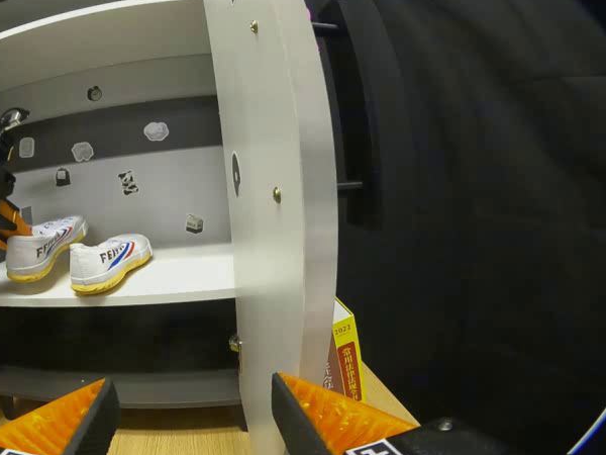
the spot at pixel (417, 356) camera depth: 0.988 m.
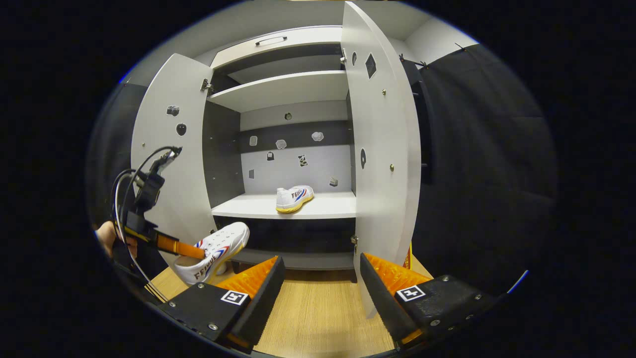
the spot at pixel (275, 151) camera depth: 0.681 m.
